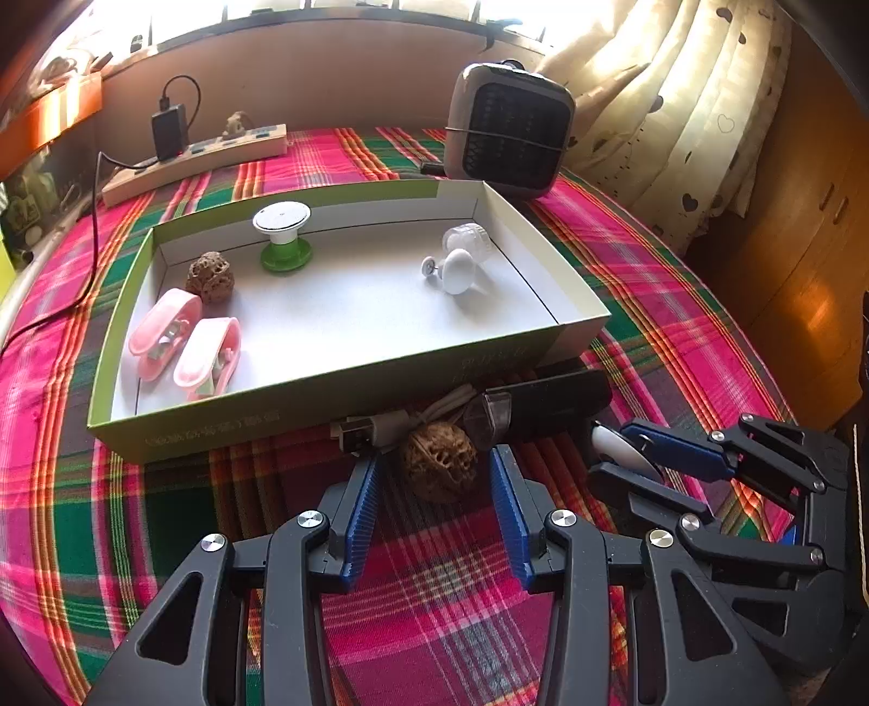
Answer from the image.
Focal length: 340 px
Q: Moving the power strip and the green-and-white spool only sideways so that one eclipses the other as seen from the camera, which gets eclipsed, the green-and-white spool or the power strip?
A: The power strip
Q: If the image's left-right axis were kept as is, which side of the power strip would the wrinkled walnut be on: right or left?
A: Right
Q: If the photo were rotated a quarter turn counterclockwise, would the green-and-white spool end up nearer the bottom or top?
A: Bottom
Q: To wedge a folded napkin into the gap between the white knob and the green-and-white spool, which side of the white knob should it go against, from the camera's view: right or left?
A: Left
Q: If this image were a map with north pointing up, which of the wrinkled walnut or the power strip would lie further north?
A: The power strip
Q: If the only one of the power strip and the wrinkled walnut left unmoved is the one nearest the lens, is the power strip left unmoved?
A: No
